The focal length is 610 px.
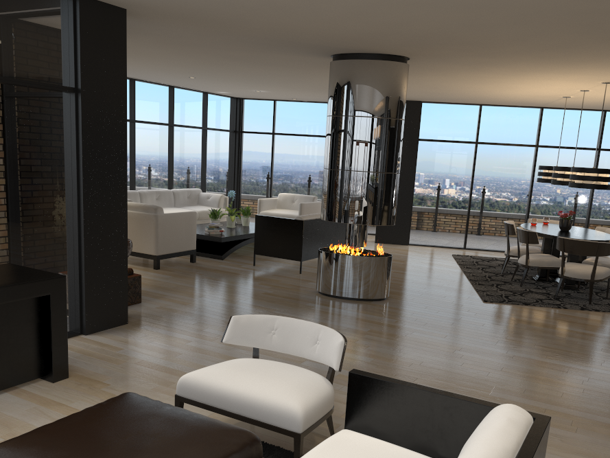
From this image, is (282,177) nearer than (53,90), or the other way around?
(53,90)

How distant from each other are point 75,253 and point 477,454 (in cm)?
420

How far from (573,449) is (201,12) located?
4.31 m

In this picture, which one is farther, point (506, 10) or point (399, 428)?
point (506, 10)

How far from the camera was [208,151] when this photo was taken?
12740 millimetres

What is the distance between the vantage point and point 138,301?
20.8ft

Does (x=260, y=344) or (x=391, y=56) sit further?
(x=391, y=56)

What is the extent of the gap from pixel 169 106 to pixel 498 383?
8.82 meters

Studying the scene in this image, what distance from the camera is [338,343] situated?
10.6ft

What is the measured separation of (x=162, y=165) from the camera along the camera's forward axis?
1161 centimetres

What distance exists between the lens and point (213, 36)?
6259 millimetres

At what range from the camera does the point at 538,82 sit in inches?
323

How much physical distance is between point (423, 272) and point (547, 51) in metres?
3.90

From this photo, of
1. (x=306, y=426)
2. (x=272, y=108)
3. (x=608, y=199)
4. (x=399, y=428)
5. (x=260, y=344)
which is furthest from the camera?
(x=272, y=108)

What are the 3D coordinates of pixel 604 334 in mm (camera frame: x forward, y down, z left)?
(6159, 1088, -3093)

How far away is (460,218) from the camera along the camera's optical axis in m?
11.8

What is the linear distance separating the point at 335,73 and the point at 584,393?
4.22 m

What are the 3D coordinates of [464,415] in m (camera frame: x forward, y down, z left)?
(2.29, 0.72, -0.62)

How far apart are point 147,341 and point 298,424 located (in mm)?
2601

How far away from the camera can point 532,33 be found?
5.24 m

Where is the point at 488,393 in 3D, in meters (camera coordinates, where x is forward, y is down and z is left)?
(4.35, 1.21, -1.35)

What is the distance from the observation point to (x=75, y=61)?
4928mm

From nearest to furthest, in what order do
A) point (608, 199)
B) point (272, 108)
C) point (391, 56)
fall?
point (391, 56) → point (608, 199) → point (272, 108)
